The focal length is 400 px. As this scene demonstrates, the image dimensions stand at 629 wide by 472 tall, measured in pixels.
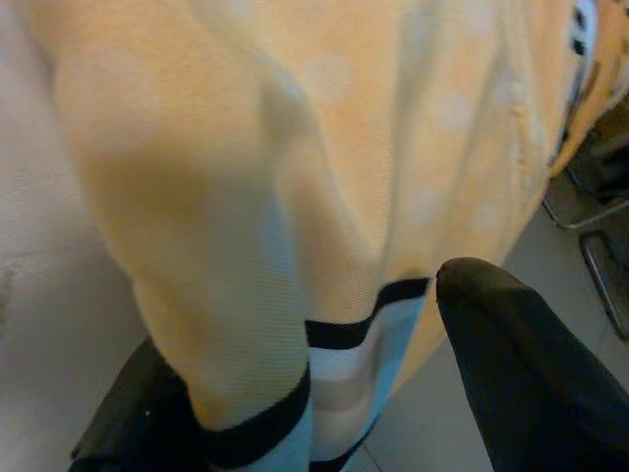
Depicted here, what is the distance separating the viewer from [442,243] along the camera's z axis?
0.372 feet

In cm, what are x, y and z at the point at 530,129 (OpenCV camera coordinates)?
(8.0, -4.0, 15.0)

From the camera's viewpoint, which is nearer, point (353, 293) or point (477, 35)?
point (353, 293)

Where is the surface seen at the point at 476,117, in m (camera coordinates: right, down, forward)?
(0.045, -0.034, 0.115)

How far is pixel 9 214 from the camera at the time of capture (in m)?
0.083

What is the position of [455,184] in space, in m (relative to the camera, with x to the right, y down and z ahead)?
(0.038, -0.014, 0.111)

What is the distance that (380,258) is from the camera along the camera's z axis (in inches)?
3.26

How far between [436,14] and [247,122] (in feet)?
0.229

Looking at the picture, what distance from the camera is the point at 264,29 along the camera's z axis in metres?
0.070

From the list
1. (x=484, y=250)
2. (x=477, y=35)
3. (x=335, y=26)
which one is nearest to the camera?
(x=335, y=26)

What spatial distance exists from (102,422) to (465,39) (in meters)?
0.120

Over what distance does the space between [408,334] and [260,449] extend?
0.066 meters

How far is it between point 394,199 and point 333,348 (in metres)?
0.036

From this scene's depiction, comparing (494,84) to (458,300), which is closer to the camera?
(458,300)

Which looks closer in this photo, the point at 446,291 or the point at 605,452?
the point at 605,452

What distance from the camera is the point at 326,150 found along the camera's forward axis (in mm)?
74

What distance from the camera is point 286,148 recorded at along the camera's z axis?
0.218 feet

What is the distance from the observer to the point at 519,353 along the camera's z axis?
67mm

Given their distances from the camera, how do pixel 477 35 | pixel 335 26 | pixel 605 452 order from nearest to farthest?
pixel 605 452, pixel 335 26, pixel 477 35

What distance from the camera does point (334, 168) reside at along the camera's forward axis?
7.5 centimetres

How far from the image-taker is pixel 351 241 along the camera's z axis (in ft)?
0.251

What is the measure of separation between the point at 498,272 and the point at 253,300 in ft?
0.181

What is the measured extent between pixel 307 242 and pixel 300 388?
25 mm
